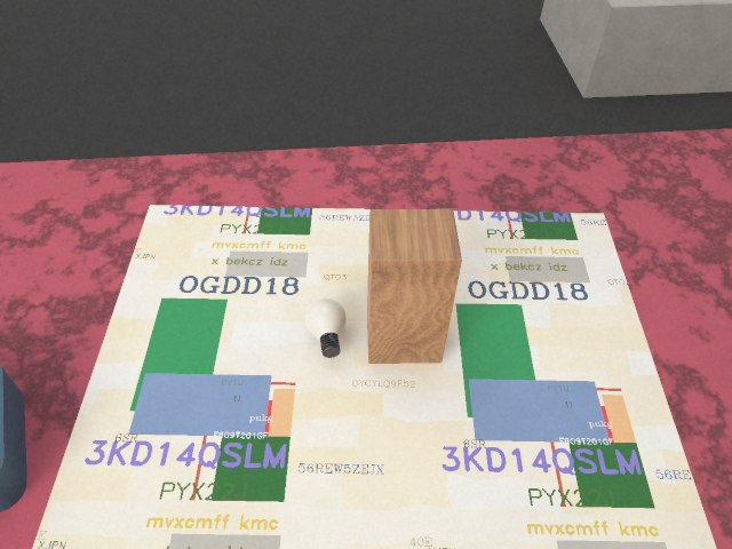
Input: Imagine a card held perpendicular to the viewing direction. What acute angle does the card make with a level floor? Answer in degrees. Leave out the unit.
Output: 41
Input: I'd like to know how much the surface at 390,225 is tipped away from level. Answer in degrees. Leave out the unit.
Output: 0
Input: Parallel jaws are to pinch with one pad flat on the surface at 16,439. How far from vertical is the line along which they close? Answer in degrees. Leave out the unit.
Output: 90
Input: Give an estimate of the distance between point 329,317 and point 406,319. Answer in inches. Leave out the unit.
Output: 2
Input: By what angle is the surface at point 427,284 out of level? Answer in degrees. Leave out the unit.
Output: 90
